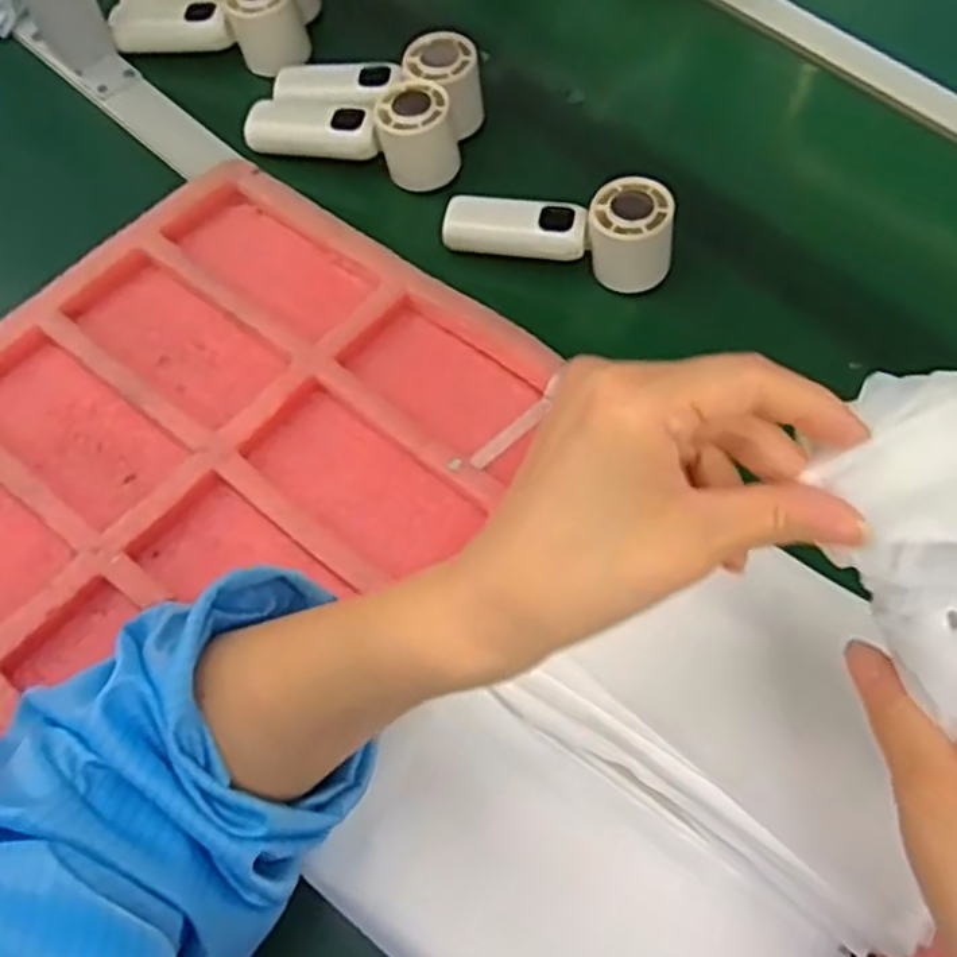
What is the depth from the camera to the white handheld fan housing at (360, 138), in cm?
63.2
